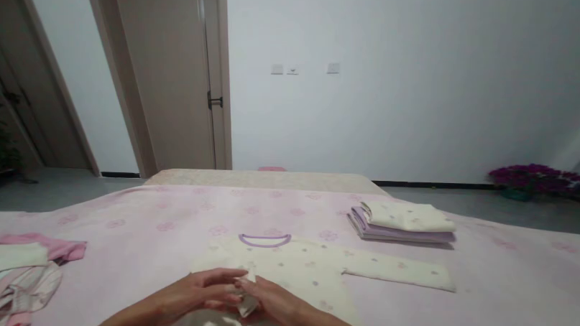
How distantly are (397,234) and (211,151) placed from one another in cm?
192.7

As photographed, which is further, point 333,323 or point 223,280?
point 223,280

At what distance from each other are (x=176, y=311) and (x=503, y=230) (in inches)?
36.65

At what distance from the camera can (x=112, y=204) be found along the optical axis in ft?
2.129

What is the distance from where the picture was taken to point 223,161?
7.106 ft

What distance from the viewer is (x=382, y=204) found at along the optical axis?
0.671m

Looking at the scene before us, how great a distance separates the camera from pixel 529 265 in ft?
1.848

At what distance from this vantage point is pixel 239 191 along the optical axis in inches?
33.12

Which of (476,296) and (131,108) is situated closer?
(476,296)

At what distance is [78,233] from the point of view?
0.482 metres

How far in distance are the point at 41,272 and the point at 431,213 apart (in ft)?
2.911

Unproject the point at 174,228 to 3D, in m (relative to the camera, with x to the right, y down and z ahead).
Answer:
(-0.315, 0.235, 0.545)

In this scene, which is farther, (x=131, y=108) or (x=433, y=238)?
(x=131, y=108)

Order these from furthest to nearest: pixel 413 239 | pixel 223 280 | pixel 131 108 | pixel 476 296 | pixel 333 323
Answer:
1. pixel 131 108
2. pixel 413 239
3. pixel 476 296
4. pixel 223 280
5. pixel 333 323

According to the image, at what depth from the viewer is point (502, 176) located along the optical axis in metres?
2.341

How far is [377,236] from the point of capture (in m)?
0.581

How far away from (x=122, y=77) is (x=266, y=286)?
217.6 cm

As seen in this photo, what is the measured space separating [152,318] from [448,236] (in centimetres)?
66.5

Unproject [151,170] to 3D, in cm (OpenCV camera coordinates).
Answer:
(-138.7, 9.0, 207.2)

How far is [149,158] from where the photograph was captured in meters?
1.996

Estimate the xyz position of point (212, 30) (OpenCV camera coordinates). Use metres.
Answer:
(-0.580, -1.259, 1.756)

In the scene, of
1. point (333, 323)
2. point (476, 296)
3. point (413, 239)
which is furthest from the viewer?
point (413, 239)

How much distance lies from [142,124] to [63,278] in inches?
74.62
